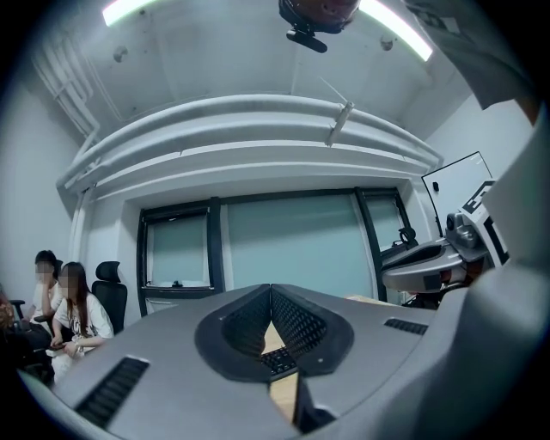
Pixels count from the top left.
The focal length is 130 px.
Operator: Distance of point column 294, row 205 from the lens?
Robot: Roughly 137.2cm
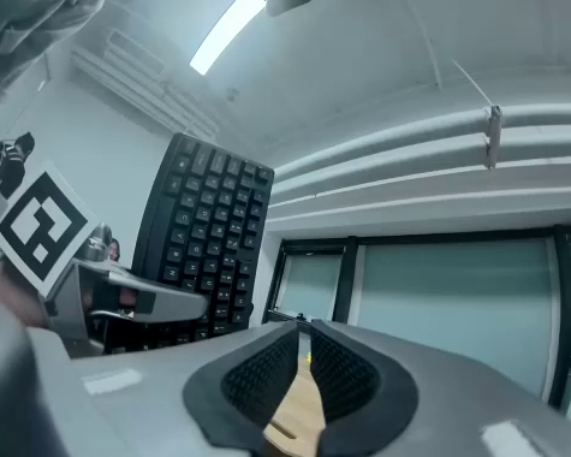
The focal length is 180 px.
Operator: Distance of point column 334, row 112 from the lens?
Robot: Roughly 186.0cm
